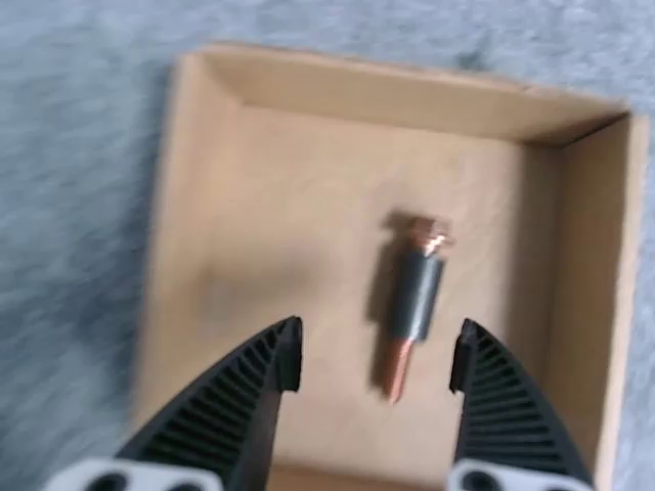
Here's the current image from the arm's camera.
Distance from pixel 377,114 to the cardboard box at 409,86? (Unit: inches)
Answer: 1.0 inches
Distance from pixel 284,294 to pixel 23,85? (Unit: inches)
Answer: 5.7 inches
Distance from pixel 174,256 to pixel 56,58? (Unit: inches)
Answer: 4.4 inches
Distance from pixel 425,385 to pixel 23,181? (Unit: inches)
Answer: 7.4 inches
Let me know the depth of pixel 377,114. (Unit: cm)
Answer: 18.5 centimetres
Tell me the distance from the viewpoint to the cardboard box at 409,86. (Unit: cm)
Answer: 16.0 centimetres
